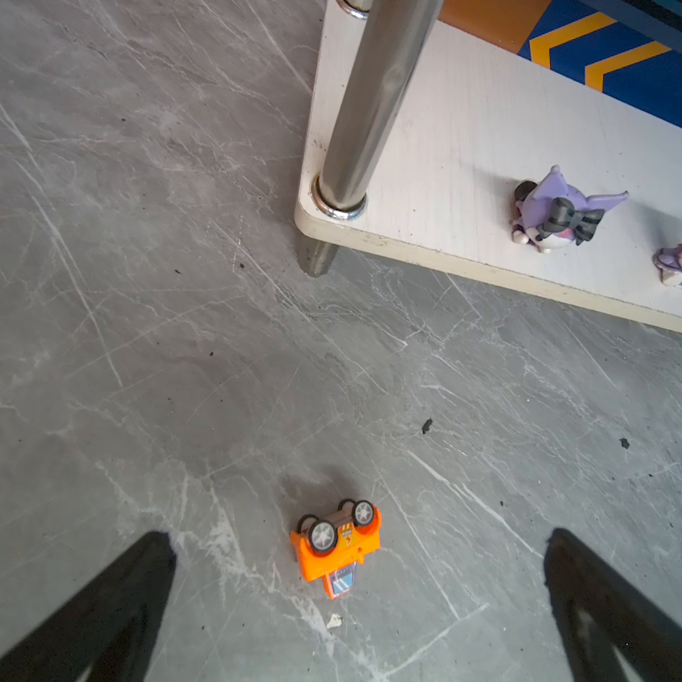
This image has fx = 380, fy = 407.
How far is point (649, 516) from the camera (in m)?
0.28
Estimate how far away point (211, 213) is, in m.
0.25
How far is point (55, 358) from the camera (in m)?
0.20
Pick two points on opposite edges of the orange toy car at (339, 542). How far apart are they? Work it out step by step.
True size ≈ 3.9 cm
Edge pixels: (302, 517), (363, 559)
Size in pixels = sqrt((363 - 302)^2 + (559 - 517)^2) = 74 px
